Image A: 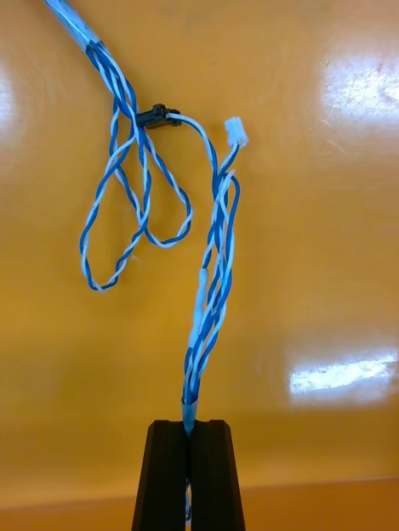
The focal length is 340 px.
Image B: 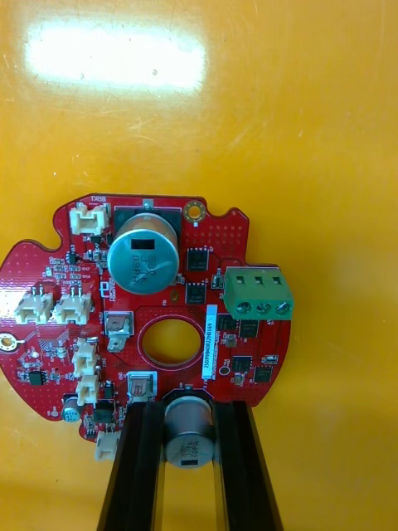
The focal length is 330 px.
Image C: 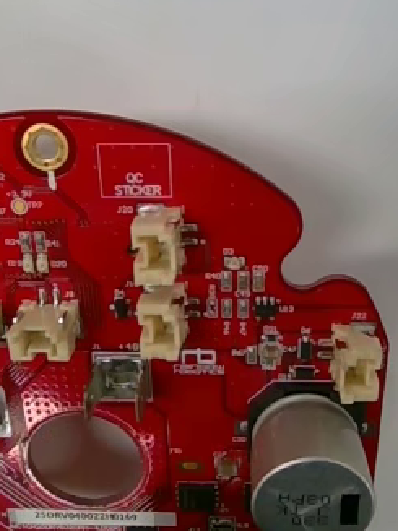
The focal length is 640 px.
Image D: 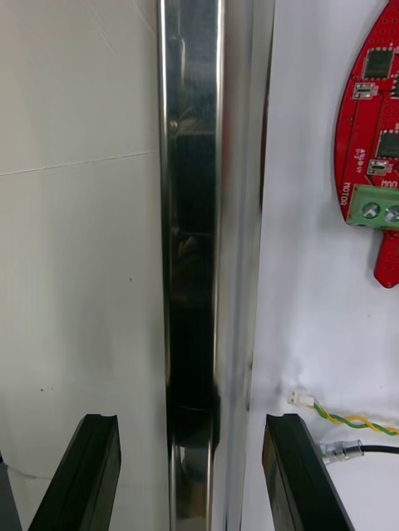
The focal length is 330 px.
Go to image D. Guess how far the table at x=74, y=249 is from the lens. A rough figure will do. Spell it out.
four inches
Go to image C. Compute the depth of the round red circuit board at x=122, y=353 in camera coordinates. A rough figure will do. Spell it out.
four inches
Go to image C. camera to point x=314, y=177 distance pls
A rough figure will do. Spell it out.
four inches
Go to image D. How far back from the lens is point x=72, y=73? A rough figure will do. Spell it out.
four inches
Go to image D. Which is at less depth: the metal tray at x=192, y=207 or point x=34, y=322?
the metal tray at x=192, y=207
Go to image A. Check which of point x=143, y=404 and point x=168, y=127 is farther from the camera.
point x=143, y=404
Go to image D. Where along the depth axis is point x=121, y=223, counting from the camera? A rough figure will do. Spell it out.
four inches
